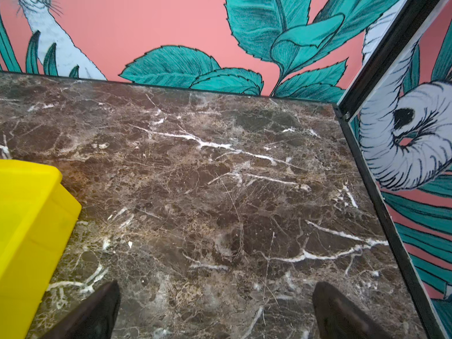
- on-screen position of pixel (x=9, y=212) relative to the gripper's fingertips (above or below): above
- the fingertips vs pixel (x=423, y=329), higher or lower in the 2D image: higher
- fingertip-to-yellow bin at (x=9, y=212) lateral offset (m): left 0.260
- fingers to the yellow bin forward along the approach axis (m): 0.136
